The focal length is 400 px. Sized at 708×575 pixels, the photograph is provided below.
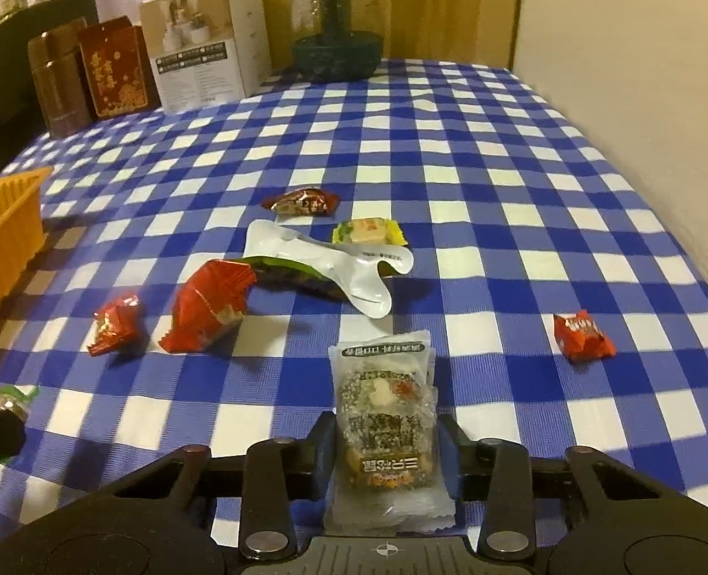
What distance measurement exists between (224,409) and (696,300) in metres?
0.301

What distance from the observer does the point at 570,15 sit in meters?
0.377

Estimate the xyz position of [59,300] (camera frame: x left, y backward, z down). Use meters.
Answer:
(0.223, -0.251, 0.004)

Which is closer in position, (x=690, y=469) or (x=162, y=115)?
(x=690, y=469)

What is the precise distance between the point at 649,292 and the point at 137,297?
1.101ft

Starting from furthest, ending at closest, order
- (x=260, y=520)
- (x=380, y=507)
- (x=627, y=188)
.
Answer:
(x=627, y=188) → (x=380, y=507) → (x=260, y=520)

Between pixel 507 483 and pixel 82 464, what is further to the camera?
pixel 82 464

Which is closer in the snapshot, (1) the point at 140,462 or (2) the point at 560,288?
(1) the point at 140,462

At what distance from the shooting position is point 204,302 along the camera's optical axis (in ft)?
0.584

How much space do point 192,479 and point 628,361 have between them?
0.696 feet

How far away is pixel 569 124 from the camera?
414mm

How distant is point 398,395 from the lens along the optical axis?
138 mm

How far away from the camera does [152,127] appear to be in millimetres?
484

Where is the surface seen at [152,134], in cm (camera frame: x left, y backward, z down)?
(26.5, -46.5, -20.4)

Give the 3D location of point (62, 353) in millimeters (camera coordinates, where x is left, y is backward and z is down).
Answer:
(189, -214, 37)

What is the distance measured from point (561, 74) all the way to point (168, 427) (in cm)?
56.1

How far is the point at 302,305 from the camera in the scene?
0.228 metres

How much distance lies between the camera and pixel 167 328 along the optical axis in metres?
0.222

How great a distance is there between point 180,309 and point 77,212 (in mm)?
282

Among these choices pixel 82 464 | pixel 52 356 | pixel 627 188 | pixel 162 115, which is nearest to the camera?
pixel 82 464

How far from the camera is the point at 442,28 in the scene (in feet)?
1.834

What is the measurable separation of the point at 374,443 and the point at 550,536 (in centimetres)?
7.4

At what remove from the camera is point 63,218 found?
1.123 ft
